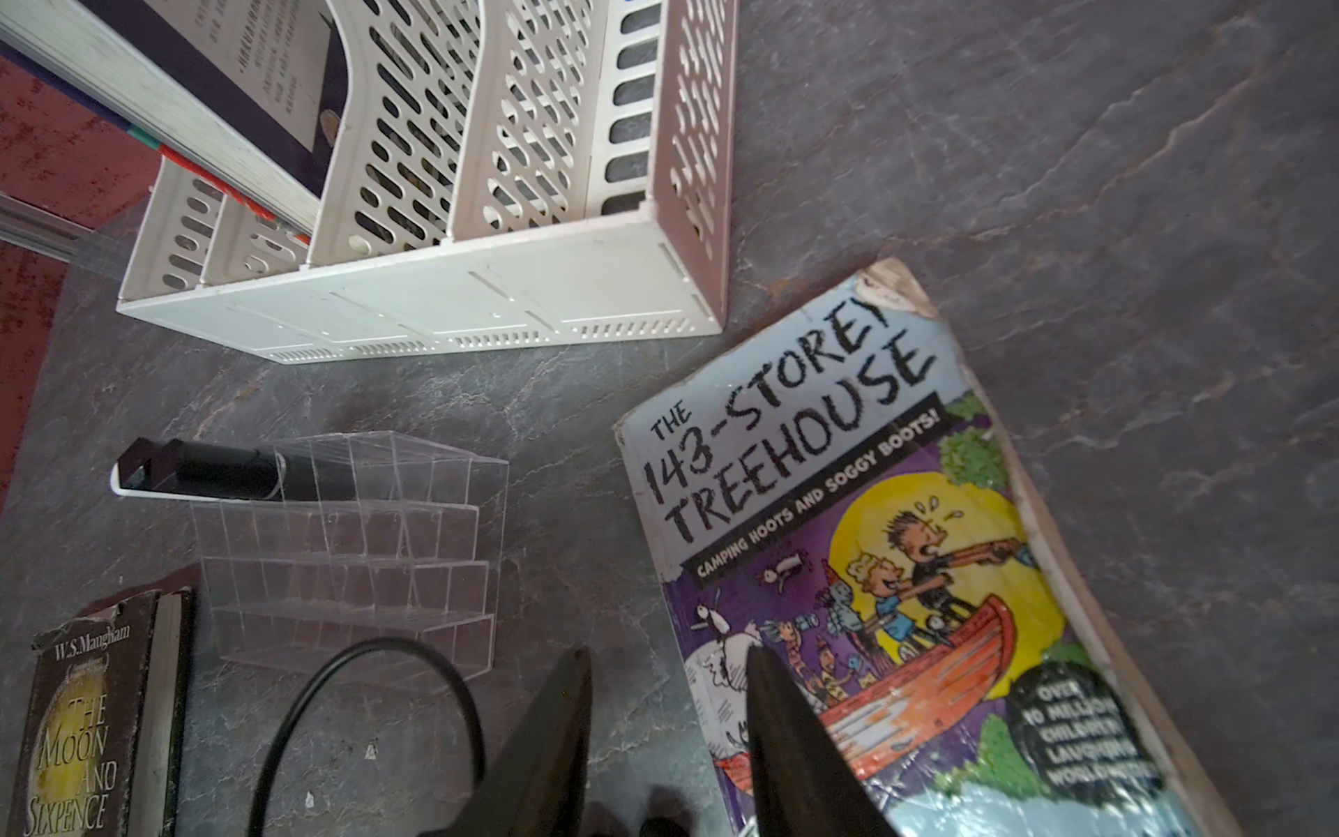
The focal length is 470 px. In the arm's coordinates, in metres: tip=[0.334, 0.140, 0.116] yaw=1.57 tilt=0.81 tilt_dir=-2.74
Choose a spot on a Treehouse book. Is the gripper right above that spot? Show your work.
Treehouse book: pixel (905, 579)
Spot straight below the gripper: (750, 622)
Offset right in the picture: about 0.050 m
Offset up in the picture: about 0.015 m
Picture right, in the arm's axes = (cos(yaw), sin(yaw)) = (cos(1.57), sin(1.57)) = (0.001, 1.000)
Picture up, in the arm's axes = (-sin(yaw), cos(yaw)) = (-1.000, 0.001)
Move = offset right * picture right + offset up * picture up = 0.050 * (0.001, 1.000) + 0.015 * (-1.000, 0.001) = (-0.015, 0.050) m
New position = tip + move = (0.334, 0.140) + (-0.015, 0.050) = (0.319, 0.190) m
Distance to move = sqrt((-0.015)^2 + 0.050^2) = 0.052 m
Lined up (within 0.02 m)? 0.052 >= 0.02, so no
